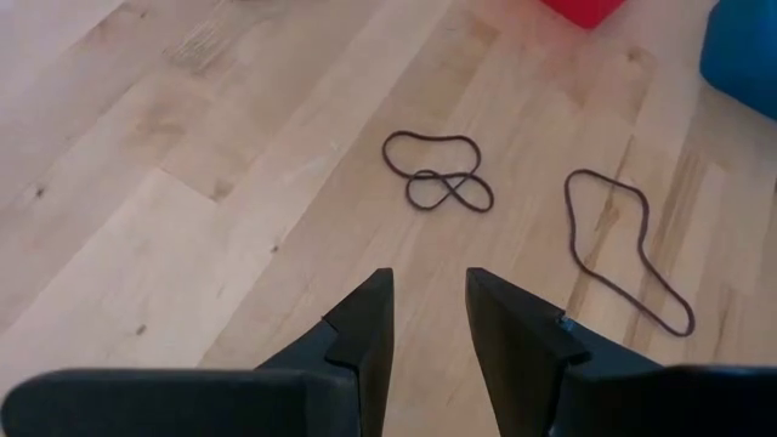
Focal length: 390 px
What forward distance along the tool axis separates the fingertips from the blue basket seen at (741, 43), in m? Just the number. 0.273
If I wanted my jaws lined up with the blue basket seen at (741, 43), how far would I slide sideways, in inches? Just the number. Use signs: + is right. 11.4
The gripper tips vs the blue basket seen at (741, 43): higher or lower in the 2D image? lower
